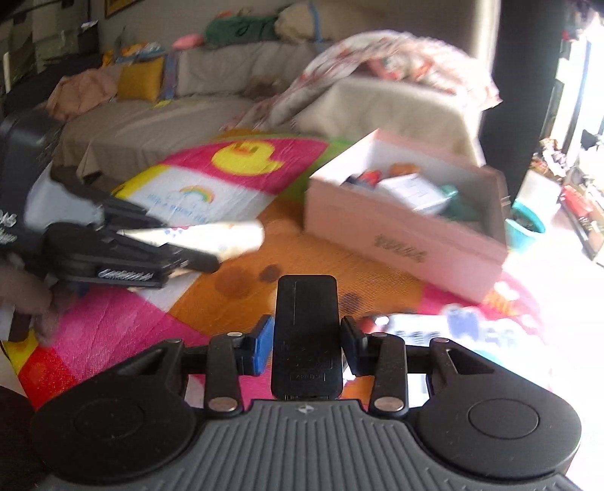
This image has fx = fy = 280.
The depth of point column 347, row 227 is 0.267 m.
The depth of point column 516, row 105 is 0.643 m.
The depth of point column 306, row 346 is 0.113 m.
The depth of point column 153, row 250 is 0.159 m.
